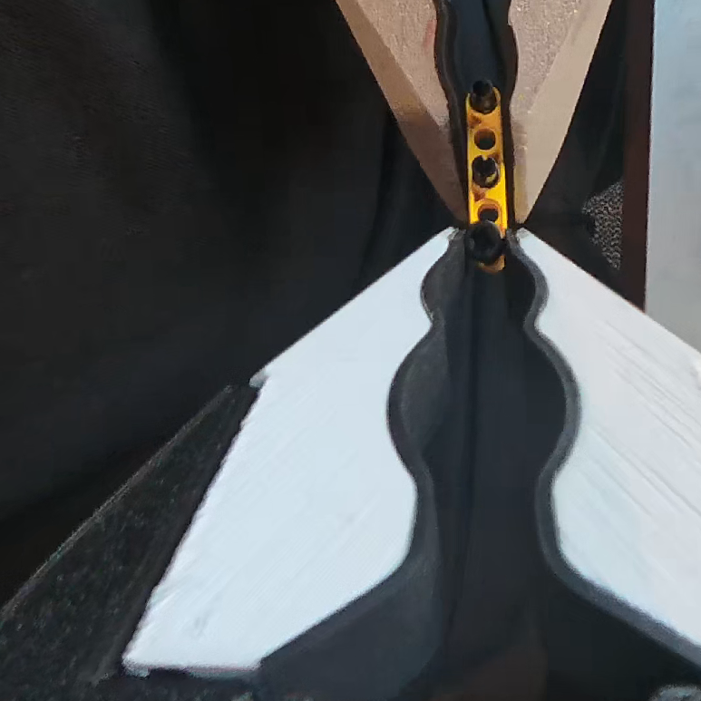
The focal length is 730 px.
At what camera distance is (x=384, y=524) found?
0.078 metres

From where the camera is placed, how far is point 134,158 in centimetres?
17.1

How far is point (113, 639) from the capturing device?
0.072m

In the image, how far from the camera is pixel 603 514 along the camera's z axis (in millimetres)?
74

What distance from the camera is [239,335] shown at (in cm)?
20.6

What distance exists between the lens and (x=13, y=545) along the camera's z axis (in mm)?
202

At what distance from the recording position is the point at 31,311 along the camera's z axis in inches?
6.64

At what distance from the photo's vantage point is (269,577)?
2.93 inches

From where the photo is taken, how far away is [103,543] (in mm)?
81
